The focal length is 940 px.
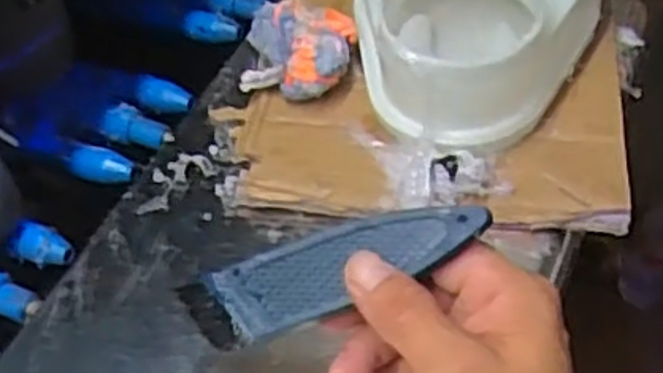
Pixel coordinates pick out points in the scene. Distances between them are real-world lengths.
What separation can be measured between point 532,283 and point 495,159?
0.144m

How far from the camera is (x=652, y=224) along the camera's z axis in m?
1.119

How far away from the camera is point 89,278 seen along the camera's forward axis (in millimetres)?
472

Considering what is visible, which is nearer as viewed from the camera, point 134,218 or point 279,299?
point 279,299

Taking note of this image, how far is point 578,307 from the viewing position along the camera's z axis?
115.1 centimetres

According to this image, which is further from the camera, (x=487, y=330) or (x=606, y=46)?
(x=606, y=46)

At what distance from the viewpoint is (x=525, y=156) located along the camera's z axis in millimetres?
500

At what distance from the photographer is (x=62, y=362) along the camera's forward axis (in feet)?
1.443

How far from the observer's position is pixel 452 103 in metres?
0.479

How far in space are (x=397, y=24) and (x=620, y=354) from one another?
772 millimetres

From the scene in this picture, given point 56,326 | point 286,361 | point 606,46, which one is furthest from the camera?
point 606,46

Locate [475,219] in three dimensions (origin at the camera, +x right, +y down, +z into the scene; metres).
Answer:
(0.056, 0.013, 0.368)

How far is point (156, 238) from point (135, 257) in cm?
1.6

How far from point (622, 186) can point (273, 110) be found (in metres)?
0.192

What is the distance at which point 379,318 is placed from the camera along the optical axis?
1.171ft

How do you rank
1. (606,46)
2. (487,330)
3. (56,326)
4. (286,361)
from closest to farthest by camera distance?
(487,330)
(56,326)
(286,361)
(606,46)

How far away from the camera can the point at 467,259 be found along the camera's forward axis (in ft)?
1.227

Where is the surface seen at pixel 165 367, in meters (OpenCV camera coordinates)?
(-0.077, 0.084, 0.436)

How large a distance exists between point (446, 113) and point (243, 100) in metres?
0.130

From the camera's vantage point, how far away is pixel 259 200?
0.491m

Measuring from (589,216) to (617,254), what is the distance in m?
0.728

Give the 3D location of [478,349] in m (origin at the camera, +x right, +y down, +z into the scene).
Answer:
(0.052, 0.058, 0.334)
